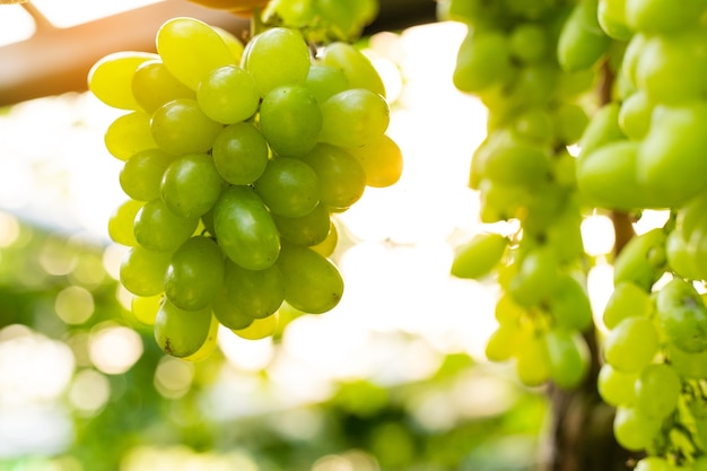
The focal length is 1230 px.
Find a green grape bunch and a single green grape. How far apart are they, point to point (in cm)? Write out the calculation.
Green grape bunch: pixel (237, 176), depth: about 36.2 cm
Single green grape: pixel (245, 228), depth: about 35.4 cm
Offset in the image plane: about 1.6 cm
Depth offset = 36.2 - 35.4 = 0.8 cm
Total distance = sqrt(offset in the image plane^2 + depth offset^2) = sqrt(1.6^2 + 0.8^2) = 1.8 cm
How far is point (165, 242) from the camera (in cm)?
37.0
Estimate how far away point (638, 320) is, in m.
0.386
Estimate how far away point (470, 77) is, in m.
0.476
